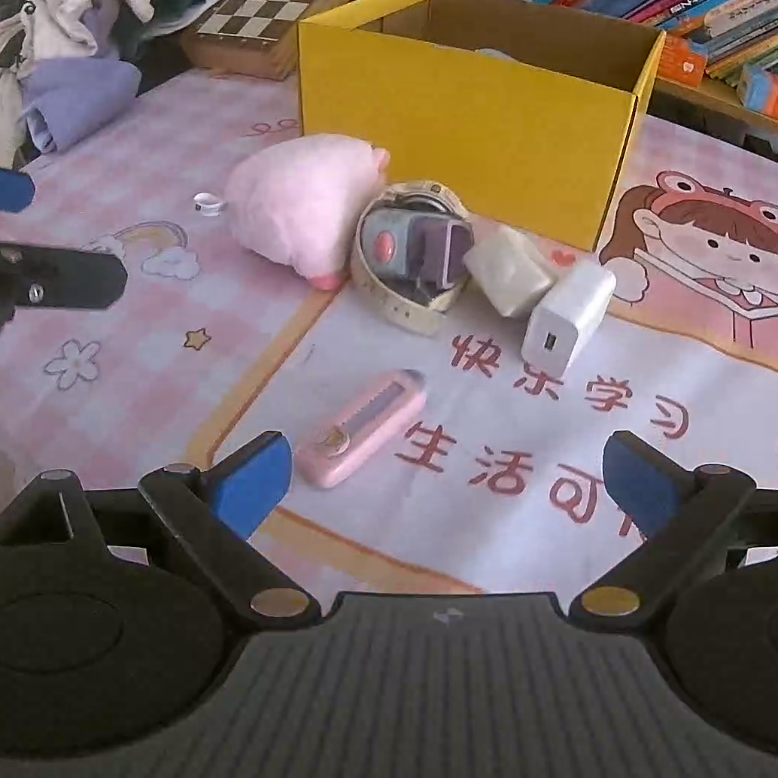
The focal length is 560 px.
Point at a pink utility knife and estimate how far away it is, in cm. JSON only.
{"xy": [362, 430], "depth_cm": 24.6}
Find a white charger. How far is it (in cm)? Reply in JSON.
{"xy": [569, 318], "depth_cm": 27.0}
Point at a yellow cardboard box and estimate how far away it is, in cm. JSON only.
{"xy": [471, 106], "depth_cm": 34.8}
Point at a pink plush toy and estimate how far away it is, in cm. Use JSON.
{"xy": [305, 200], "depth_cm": 29.4}
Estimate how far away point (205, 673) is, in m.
0.043
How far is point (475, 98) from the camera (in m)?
0.342
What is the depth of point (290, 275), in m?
0.338
